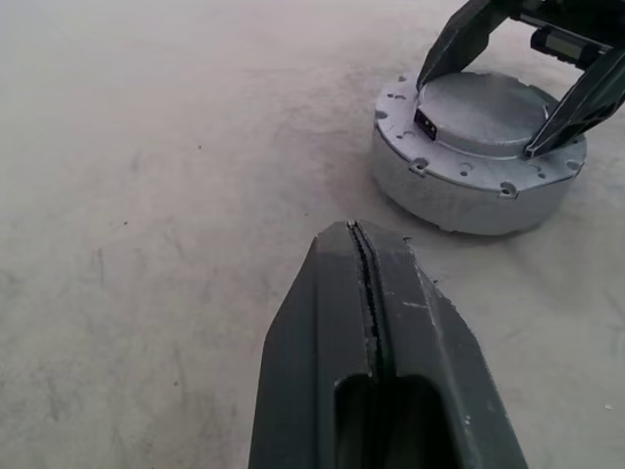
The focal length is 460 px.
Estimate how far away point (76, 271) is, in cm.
17.6
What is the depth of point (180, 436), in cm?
13.0
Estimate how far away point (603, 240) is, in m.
0.193
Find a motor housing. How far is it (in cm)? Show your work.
Pixel: (461, 199)
Endpoints: (374, 146), (583, 161)
Size in the image = sqrt((583 - 374)**2 + (161 - 146)**2) = 210 px
True size ~ 8.7 cm
Distance from the camera = focal length * true size / size in the image = 460 * 8.7 / 210 = 19.1 cm
